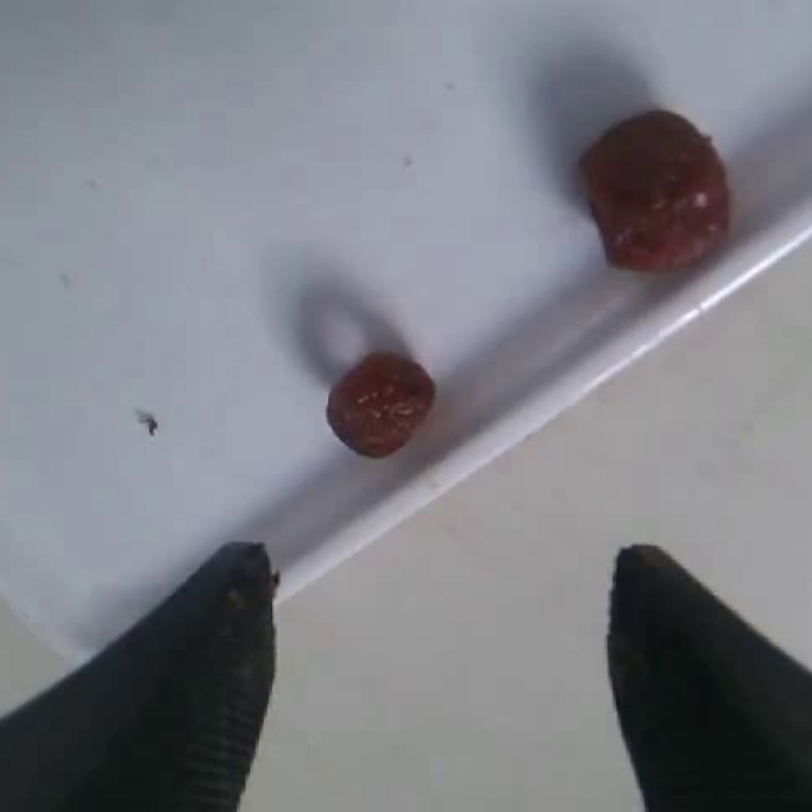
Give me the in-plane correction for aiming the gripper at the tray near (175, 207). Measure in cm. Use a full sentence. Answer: In the plane perpendicular to the gripper's axis, the tool must move to align with the tray by 6 cm left and 4 cm up.
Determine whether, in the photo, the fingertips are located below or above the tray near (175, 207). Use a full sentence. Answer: In the photo, the fingertips are below the tray near (175, 207).
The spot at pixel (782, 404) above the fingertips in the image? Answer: Yes.
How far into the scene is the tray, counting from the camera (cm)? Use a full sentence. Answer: Relative to the camera, the tray sits at a depth of 18 cm.
